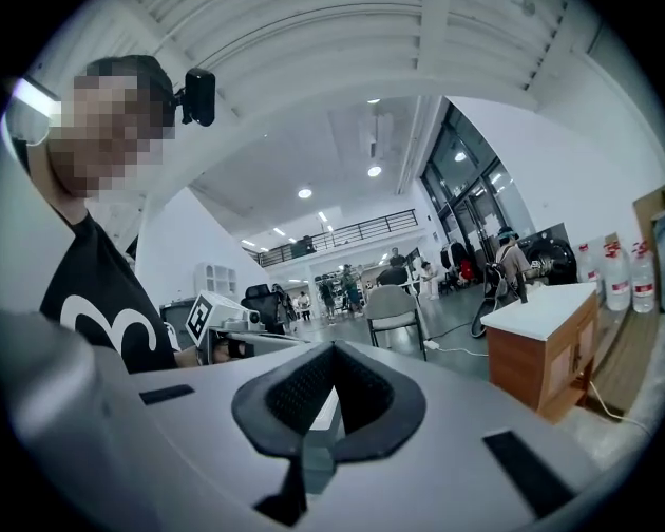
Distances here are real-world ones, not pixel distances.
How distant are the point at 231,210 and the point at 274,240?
8.707ft

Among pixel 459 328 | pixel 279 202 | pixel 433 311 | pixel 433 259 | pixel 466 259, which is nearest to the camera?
pixel 459 328

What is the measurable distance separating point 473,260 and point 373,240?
3.920m

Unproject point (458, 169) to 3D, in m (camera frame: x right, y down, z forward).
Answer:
(3.654, -2.796, 3.421)

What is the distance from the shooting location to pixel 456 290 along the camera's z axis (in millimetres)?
4124

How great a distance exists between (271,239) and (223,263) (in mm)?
4520

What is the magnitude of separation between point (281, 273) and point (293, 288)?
95.1 centimetres

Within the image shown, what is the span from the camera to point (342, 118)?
150.21 inches

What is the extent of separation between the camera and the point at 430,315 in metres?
2.702

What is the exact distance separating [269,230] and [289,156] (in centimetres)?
381.9

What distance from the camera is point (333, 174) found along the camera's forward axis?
20.598 feet

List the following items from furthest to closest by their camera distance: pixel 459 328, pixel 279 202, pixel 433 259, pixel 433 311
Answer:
pixel 279 202 > pixel 433 259 > pixel 433 311 > pixel 459 328

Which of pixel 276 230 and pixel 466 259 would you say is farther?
pixel 276 230

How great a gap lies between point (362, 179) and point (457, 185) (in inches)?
162.98

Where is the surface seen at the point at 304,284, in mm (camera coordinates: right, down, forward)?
(-1268, 841, 7115)

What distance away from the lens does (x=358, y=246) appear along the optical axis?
6.804 meters

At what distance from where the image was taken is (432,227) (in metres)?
5.550

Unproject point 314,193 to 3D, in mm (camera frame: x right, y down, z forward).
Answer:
(-883, -3429, 7102)

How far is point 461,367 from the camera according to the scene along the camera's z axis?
2.977 ft

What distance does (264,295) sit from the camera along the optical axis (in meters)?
2.069

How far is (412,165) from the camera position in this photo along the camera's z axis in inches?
200.87

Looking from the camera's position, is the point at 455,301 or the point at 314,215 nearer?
the point at 455,301

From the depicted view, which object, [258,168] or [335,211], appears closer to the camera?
[258,168]
